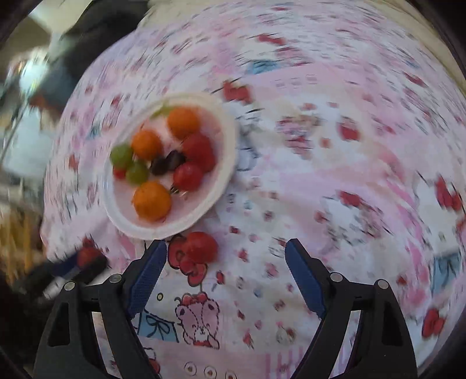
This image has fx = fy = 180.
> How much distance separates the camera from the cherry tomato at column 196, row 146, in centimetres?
18.7
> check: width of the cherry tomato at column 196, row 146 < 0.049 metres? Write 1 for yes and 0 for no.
1
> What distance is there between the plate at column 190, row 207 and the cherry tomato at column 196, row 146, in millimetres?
65
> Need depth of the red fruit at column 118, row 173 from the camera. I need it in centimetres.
21.4
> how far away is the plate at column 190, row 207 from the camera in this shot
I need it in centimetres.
18.9
